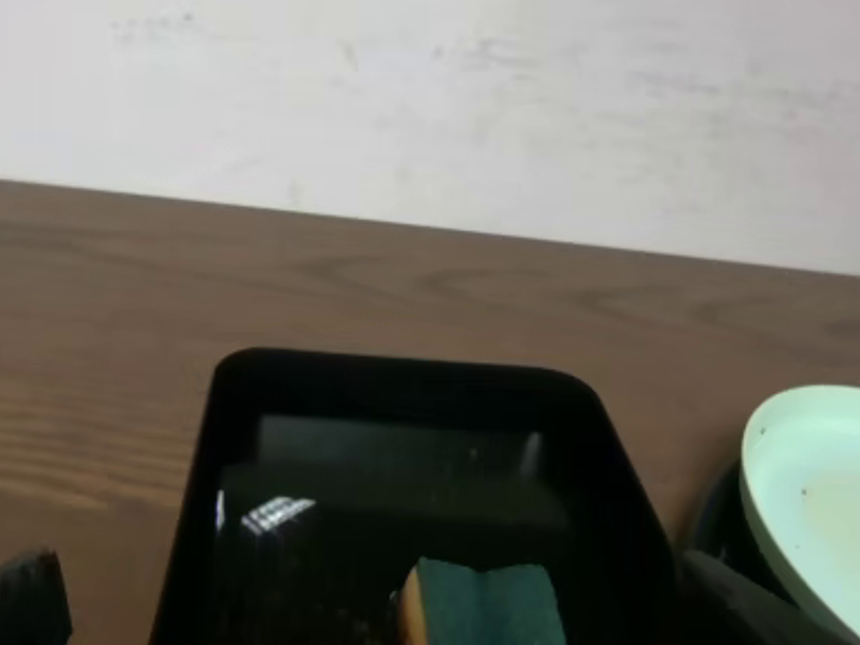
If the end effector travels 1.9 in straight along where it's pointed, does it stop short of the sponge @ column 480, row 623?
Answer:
yes
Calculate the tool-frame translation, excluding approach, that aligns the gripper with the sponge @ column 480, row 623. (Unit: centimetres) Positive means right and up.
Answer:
[+4.0, -12.6]
